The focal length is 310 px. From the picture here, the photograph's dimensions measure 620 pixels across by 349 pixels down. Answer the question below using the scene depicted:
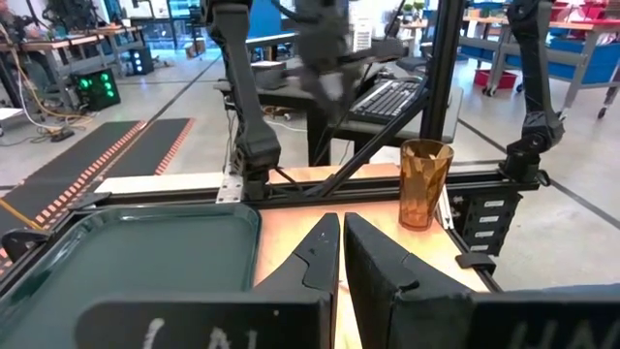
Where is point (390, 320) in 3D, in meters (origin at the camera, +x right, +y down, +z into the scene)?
(0.015, 0.028, 0.061)

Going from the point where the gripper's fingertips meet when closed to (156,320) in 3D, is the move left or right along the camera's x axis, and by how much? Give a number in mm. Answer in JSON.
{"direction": "left", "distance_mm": 28}

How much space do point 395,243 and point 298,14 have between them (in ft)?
1.245

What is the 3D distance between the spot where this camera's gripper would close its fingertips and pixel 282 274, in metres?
0.047

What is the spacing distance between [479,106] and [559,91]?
0.925 metres

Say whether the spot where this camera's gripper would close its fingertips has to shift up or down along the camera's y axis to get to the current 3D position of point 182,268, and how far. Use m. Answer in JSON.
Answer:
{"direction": "down", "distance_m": 0.127}

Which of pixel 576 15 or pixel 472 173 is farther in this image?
pixel 576 15

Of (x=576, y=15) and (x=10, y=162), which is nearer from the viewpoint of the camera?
(x=10, y=162)

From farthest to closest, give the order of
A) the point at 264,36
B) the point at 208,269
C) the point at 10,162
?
the point at 10,162
the point at 264,36
the point at 208,269

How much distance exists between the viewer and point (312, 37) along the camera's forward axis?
384 mm

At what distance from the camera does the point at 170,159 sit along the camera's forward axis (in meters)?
2.649

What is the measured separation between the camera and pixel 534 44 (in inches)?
22.84

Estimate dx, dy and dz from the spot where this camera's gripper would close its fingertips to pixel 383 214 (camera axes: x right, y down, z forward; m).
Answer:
(0.132, 0.054, 0.525)

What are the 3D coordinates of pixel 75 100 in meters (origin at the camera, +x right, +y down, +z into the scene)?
(-2.851, -0.934, 3.723)

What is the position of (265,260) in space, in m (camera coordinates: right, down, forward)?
(-0.079, 0.137, 0.526)

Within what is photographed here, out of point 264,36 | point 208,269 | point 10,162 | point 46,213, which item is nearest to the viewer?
point 208,269

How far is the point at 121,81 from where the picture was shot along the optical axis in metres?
5.162

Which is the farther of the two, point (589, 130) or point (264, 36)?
point (589, 130)

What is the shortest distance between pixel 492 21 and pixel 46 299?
17.364ft

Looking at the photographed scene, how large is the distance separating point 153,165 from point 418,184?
250.7cm

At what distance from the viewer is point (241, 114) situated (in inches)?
23.78

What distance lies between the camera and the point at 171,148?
2.854m

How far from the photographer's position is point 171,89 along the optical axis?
4814mm

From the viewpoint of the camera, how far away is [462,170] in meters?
0.762

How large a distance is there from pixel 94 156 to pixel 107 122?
97.7cm

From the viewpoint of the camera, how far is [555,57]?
3548 millimetres

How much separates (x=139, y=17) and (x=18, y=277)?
609.5 cm
